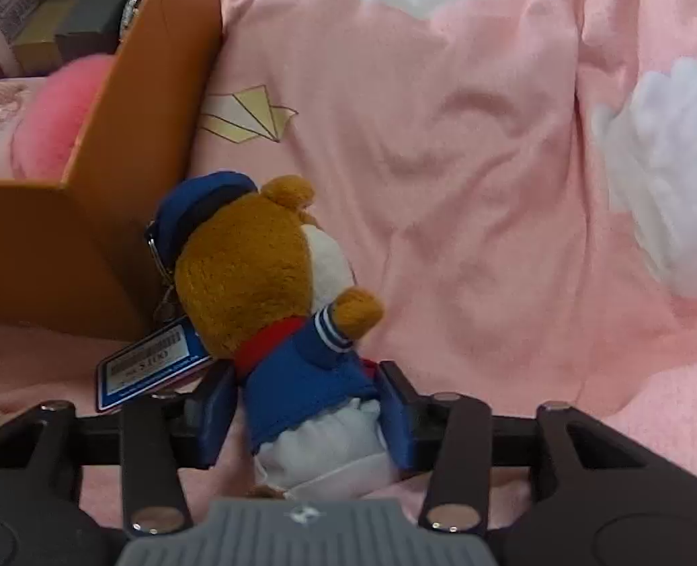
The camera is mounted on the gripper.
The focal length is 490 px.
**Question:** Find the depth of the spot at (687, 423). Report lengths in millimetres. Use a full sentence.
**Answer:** The camera sees the spot at (687, 423) at a depth of 101 mm.

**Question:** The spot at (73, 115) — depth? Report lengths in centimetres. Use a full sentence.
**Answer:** The distance from the camera to the spot at (73, 115) is 19.1 cm.

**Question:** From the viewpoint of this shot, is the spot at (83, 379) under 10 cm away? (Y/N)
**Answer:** N

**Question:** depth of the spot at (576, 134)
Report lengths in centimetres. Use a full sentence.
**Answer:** The camera sees the spot at (576, 134) at a depth of 21.7 cm.

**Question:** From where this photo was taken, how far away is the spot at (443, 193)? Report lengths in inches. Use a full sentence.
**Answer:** The spot at (443, 193) has a depth from the camera of 8.3 in.

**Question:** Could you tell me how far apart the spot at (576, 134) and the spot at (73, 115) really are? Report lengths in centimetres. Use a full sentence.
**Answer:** Measured point to point, the spot at (576, 134) and the spot at (73, 115) are 23.3 cm apart.

